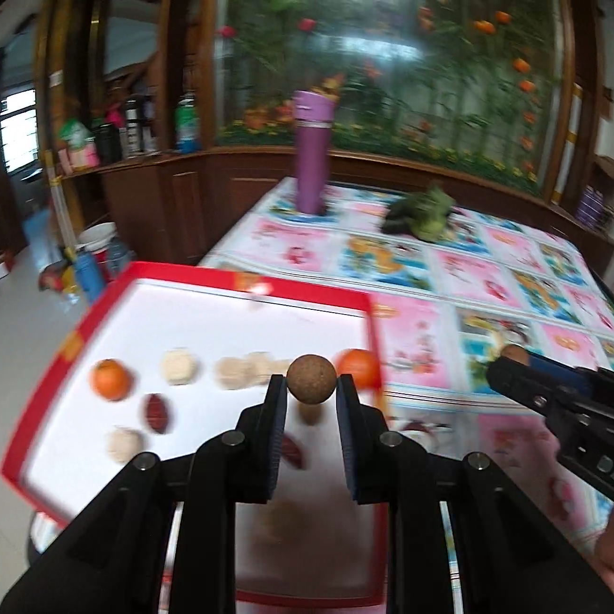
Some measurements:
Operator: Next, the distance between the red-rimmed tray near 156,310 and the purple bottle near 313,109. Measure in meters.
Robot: 0.37
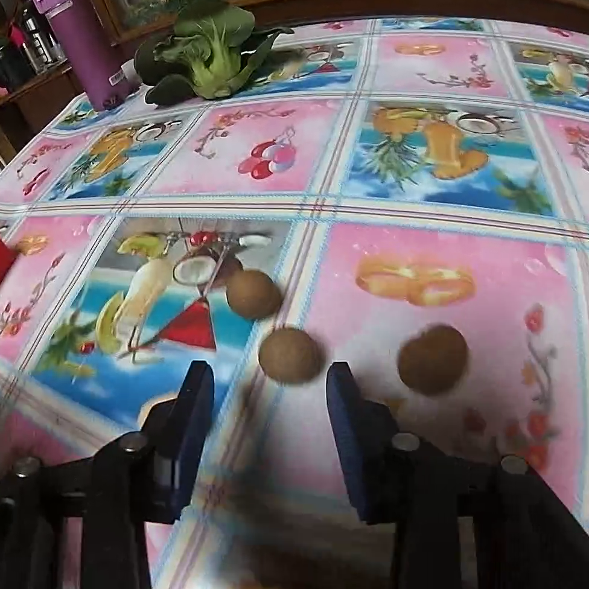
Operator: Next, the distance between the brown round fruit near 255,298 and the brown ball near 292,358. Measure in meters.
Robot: 0.03
